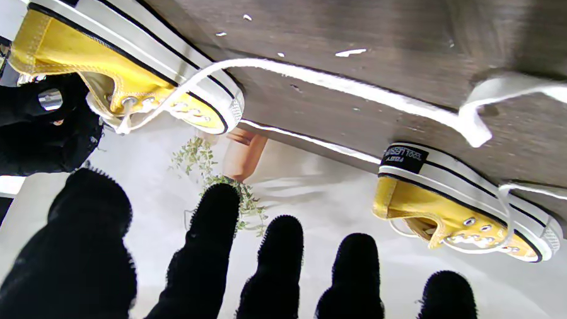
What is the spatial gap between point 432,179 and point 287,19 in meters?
0.176

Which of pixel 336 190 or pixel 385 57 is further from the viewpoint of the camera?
pixel 336 190

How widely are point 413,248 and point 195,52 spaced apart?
1.348 ft

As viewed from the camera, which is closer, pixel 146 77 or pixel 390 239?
pixel 146 77

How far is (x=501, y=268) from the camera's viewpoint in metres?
0.457

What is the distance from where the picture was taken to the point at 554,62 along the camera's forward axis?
11.9 centimetres

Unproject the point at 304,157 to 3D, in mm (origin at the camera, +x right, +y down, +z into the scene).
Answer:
(36, -3, 623)

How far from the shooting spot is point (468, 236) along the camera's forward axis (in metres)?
0.309

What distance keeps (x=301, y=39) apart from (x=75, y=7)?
0.120 meters

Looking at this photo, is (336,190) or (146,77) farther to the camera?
(336,190)

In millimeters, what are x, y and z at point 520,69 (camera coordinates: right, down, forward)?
(84, -32, 131)

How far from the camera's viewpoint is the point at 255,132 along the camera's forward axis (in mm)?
674

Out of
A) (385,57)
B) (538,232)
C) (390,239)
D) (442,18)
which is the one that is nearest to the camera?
(442,18)

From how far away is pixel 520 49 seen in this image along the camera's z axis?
0.118m

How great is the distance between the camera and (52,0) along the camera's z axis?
166 millimetres

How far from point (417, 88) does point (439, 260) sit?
37.7 cm

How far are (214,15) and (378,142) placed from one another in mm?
217

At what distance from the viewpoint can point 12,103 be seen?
0.206 meters

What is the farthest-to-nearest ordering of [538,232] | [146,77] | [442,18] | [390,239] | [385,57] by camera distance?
[390,239]
[538,232]
[146,77]
[385,57]
[442,18]

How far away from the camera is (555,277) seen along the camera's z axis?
43.0cm

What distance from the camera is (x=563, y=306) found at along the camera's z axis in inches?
16.53

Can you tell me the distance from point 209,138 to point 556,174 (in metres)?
0.600

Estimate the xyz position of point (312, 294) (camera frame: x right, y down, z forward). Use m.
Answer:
(0.044, 0.214, 0.559)
